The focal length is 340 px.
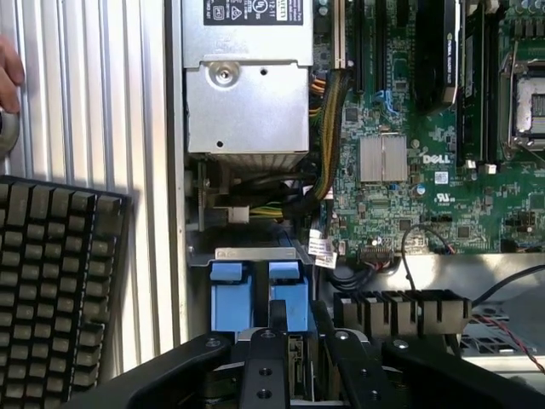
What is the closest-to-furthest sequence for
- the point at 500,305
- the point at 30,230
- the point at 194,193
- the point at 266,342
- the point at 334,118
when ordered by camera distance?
1. the point at 266,342
2. the point at 194,193
3. the point at 334,118
4. the point at 30,230
5. the point at 500,305

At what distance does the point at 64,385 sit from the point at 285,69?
0.344 m

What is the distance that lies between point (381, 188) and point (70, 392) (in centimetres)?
35.4

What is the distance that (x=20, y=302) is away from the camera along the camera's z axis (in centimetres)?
31.3

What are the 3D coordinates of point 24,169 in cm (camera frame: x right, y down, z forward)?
(-25.3, -3.9, 33.8)

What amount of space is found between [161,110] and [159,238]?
0.131 metres

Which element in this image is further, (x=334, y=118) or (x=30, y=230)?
(x=30, y=230)

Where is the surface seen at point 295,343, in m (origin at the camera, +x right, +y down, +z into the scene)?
(0.014, 0.078, 0.192)

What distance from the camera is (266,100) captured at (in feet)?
0.566

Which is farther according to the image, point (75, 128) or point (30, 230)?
point (75, 128)

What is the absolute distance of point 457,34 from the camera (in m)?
0.248

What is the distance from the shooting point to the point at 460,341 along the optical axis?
25.5 cm

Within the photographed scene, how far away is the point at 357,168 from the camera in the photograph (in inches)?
12.63

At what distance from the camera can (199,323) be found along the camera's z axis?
0.655 ft

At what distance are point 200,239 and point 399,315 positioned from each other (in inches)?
6.36

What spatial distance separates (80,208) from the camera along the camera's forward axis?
1.001 feet

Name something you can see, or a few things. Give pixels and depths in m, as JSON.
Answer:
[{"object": "disk", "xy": [295, 369], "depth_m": 0.193}, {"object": "black keyboard", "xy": [60, 280], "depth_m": 0.312}]

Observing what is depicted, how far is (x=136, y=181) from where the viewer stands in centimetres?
34.3
